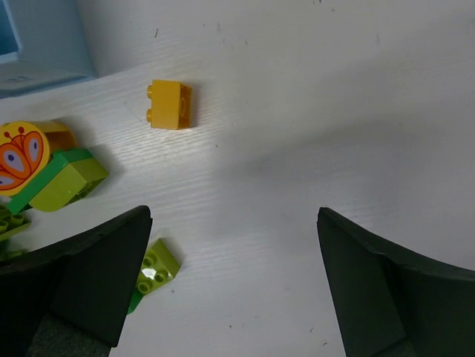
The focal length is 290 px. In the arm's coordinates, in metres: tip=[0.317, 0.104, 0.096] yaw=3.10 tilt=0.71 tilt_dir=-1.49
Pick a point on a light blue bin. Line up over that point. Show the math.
Light blue bin: pixel (43, 47)
Going straight down, the gripper lands at: (248, 183)
Offset right in the image ≈ -0.122 m
Offset up in the image ≈ 0.091 m
Image right, in the arm's axes = (cos(yaw), sin(yaw)) = (cos(3.10), sin(3.10)) = (-0.999, 0.042)
Image up, in the arm's axes = (-sin(yaw), cos(yaw)) = (-0.042, -0.999)
Move = offset right × image right + offset up × image up = -0.122 × (-0.999, 0.042) + 0.091 × (-0.042, -0.999) = (0.118, -0.096) m
Goal = tip + move = (0.317, 0.104) + (0.118, -0.096) = (0.435, 0.008) m
Length of the move = √(0.118² + (-0.096)²) = 0.152 m
Lined up to begin with (within 0.02 m)? 0.152 ≥ 0.02, so no
